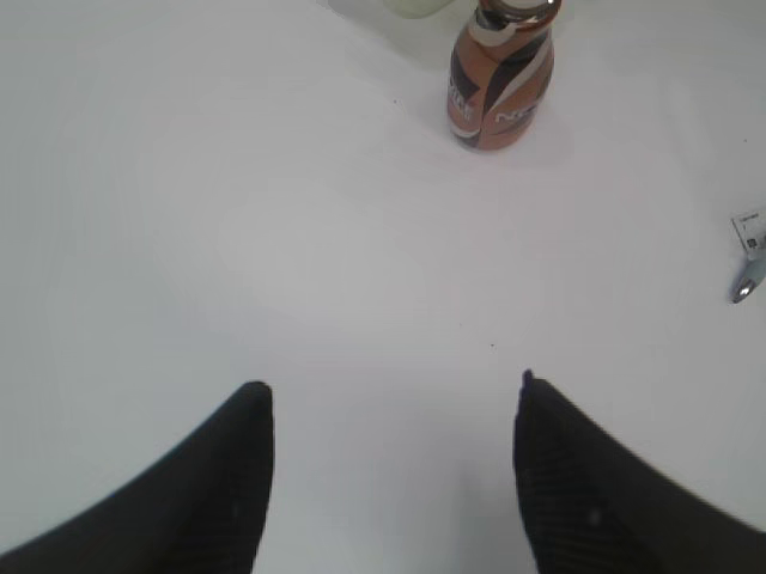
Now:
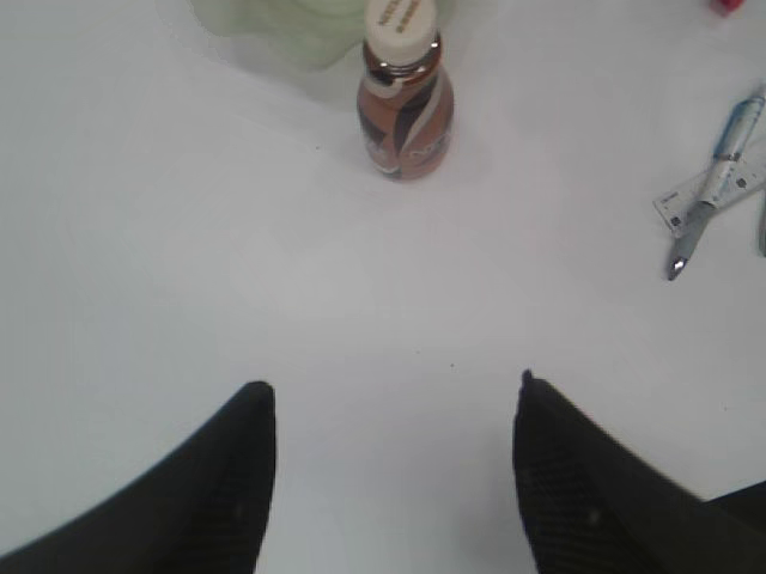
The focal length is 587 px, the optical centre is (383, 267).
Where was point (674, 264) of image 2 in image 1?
[741, 289]
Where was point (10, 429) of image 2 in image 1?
[38, 320]
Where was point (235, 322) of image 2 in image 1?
[280, 258]
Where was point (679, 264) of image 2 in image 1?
[745, 290]
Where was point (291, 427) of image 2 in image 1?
[316, 374]
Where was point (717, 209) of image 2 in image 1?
out of view
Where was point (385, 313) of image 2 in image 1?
[433, 280]
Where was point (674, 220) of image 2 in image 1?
[750, 242]
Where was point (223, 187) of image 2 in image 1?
[294, 123]
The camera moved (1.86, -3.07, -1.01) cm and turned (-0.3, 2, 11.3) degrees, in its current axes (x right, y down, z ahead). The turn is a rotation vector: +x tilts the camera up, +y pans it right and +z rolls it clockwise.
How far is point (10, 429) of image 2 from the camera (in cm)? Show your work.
Match in image 1: (38, 320)
Lens distortion: small
Without the rotation = (38, 320) rotated by (0.3, -2, -11.3) degrees = (28, 388)
Disparity in y = 388 - 429 = -41 px
Pixels from centre = 388 - 267 = 121 px
Depth = (focal length * move down - pixels from centre * move ahead) / disparity = (587 * (-3.07) - 121 * (-1.01)) / (-41) = (-1802.09 - (-122.21)) / (-41) = -1679.88 / (-41) = 41.0 cm
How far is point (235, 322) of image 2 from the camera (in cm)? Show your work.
Match in image 1: (280, 258)
Lens distortion: small
Without the rotation = (280, 258) rotated by (0.3, -2, -11.3) degrees = (259, 277)
Disparity in y = 277 - 322 = -45 px
Pixels from centre = 277 - 267 = 10 px
Depth = (focal length * move down - pixels from centre * move ahead) / disparity = (587 * (-3.07) - 10 * (-1.01)) / (-45) = (-1802.09 - (-10.1)) / (-45) = -1791.99 / (-45) = 39.8 cm
